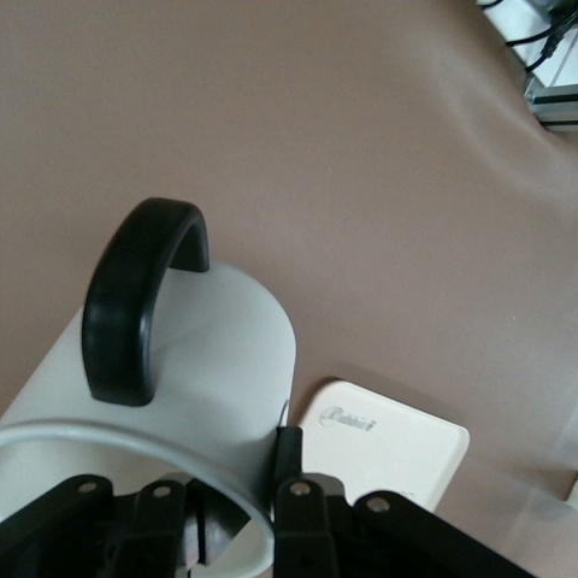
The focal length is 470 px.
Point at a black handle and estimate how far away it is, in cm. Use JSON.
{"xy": [161, 235], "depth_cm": 13.1}
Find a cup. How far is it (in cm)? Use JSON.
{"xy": [195, 403], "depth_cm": 13.8}
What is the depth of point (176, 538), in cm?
9.1
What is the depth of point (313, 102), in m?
0.448
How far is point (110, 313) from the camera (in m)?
0.119
